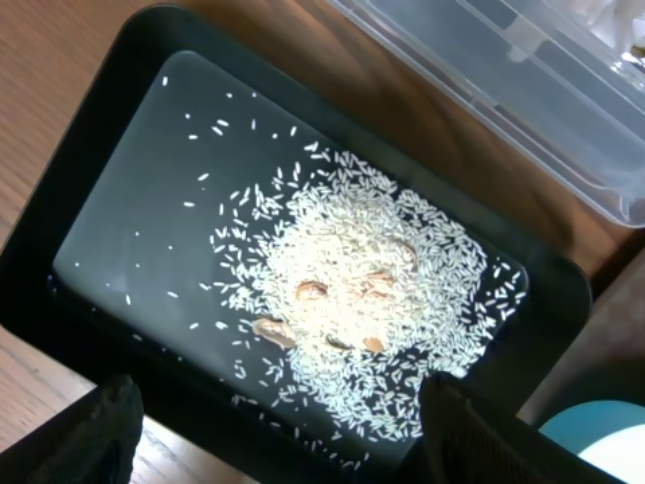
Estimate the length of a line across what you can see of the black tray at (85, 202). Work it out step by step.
Real size ≈ 19.4 cm
Edges: (191, 439), (377, 137)
Size in the image = √((377 − 191)² + (439 − 137)²) = 355 px
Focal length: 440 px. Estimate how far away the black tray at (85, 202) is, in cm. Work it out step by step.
Distance = focal length × real size ÷ size in the image = 440 × 19.4 ÷ 355 = 24.0 cm
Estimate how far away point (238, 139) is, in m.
0.248
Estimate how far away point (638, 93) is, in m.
0.199
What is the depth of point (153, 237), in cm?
25.7
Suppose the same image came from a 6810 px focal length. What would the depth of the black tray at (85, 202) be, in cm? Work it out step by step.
Distance = focal length × real size ÷ size in the image = 6810 × 19.4 ÷ 355 = 372.2 cm
